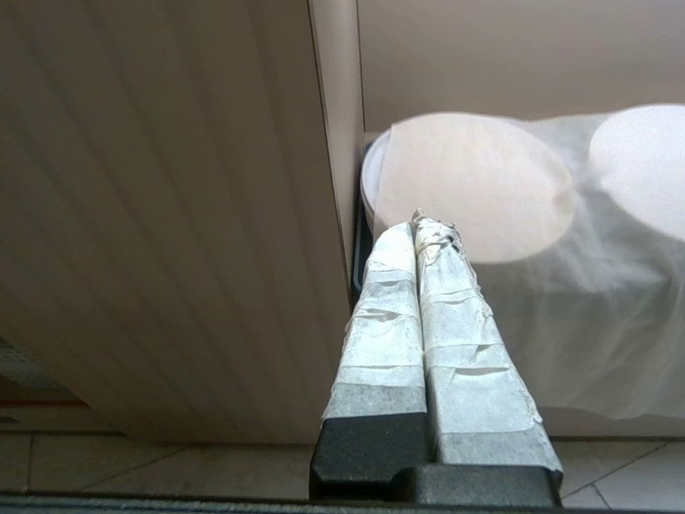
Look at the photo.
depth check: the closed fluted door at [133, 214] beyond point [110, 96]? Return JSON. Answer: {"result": true}
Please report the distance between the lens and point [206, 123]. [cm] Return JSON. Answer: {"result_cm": 29.6}
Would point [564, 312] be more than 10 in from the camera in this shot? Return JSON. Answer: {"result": true}
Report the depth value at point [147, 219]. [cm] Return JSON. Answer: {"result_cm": 37.7}
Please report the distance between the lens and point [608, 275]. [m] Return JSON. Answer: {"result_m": 0.443}
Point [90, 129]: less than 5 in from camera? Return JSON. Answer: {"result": false}
